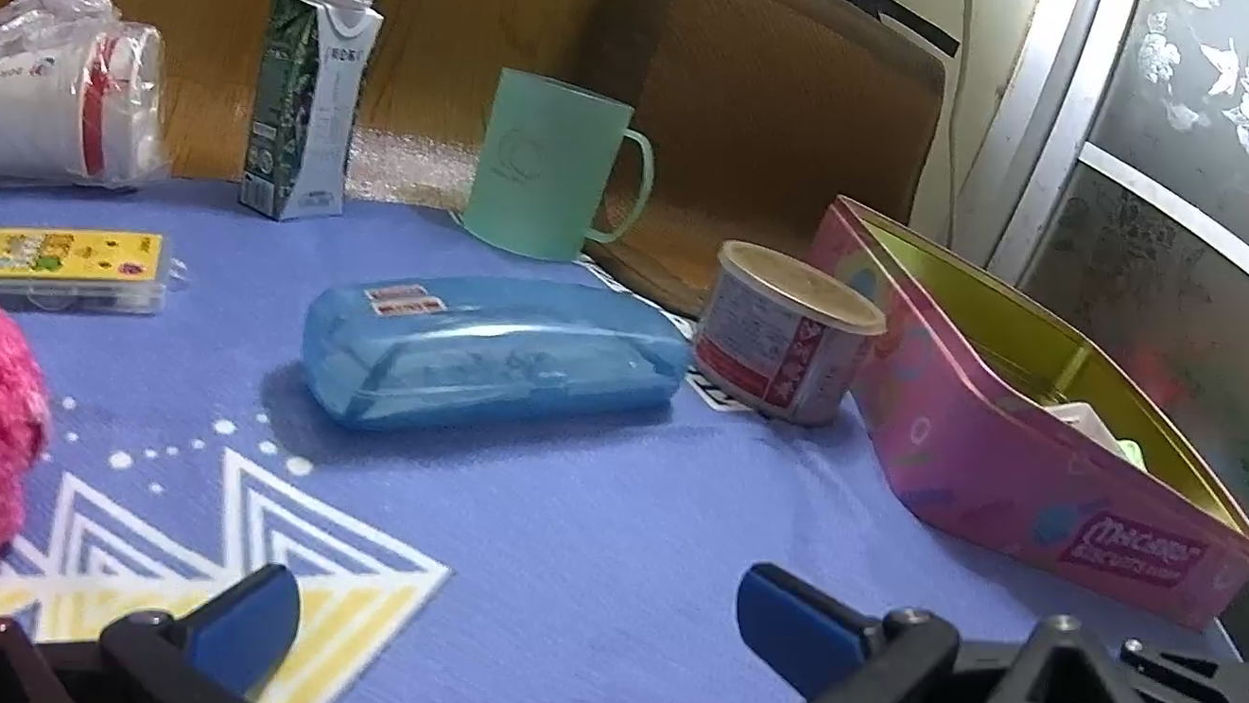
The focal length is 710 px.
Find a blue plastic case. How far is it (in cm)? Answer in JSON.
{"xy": [493, 355], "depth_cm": 22.2}
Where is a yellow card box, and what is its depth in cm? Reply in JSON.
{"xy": [67, 270], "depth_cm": 21.6}
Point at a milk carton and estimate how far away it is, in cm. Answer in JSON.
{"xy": [313, 109], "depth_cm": 32.0}
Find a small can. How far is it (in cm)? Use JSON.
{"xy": [786, 336], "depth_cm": 28.7}
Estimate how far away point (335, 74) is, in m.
0.32
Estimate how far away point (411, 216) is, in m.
0.39
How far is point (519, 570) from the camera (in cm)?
18.5
